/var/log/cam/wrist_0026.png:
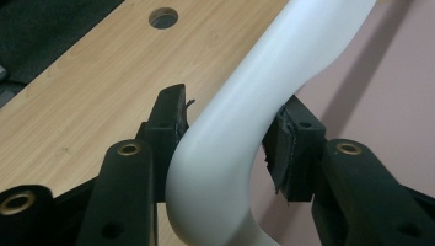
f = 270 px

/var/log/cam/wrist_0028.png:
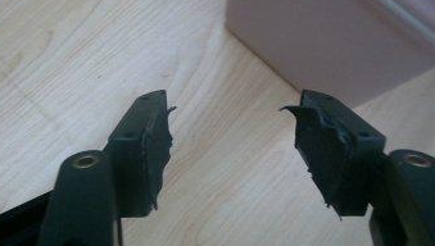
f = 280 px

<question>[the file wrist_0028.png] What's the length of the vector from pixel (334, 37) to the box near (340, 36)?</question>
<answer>~0.5cm</answer>
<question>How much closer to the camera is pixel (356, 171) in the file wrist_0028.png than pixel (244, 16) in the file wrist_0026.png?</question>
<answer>35.1cm</answer>
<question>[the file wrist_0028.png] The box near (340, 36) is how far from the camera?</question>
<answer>~17.3cm</answer>
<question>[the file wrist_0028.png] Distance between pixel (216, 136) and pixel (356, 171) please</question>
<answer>~16.4cm</answer>
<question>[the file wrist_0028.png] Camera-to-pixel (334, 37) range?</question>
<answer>~17.7cm</answer>
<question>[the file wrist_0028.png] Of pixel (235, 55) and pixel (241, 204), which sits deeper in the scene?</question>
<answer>pixel (235, 55)</answer>
